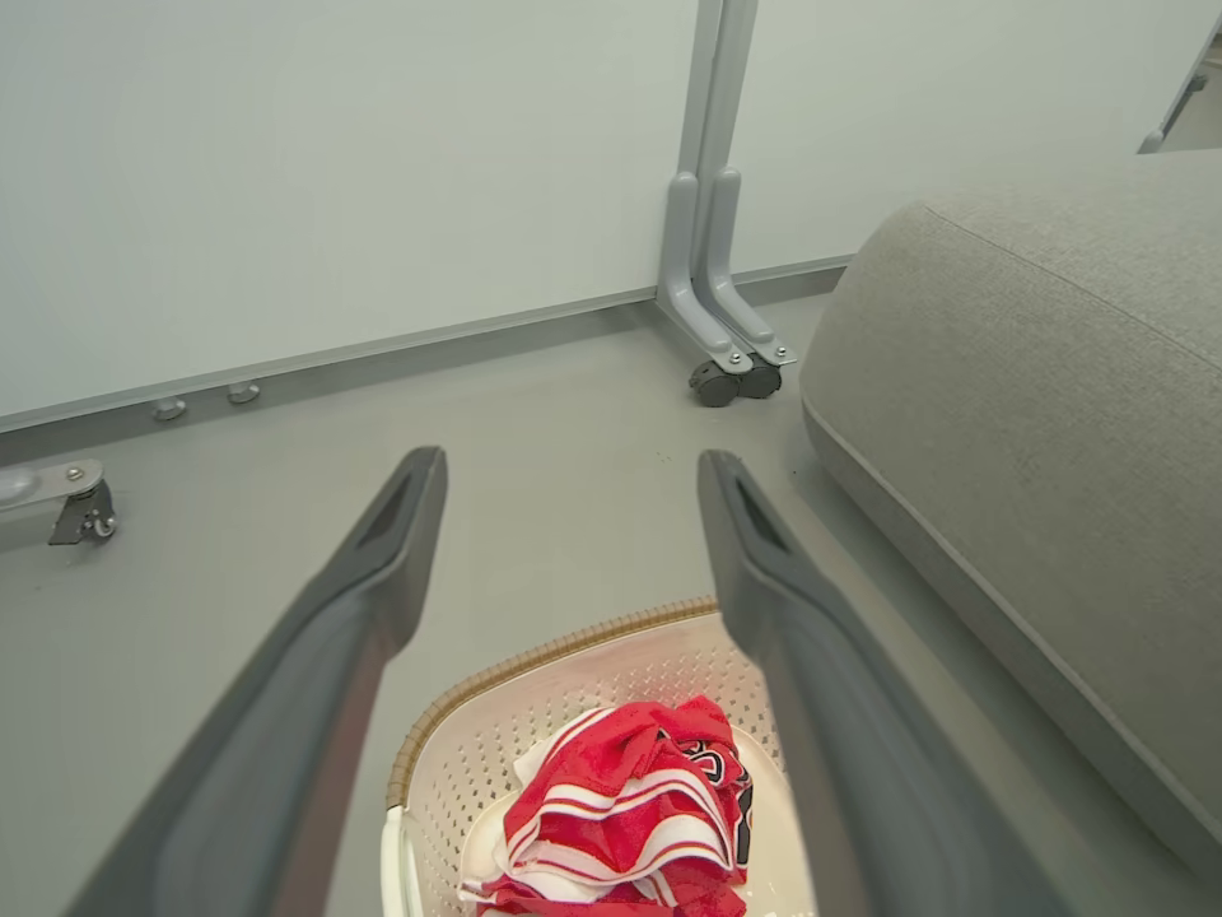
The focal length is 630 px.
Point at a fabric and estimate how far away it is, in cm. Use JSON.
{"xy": [623, 832], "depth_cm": 36.6}
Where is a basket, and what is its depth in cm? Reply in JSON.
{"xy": [662, 657], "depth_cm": 44.1}
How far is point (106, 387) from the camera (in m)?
0.686
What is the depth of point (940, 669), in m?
0.554
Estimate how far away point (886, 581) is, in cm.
62.5
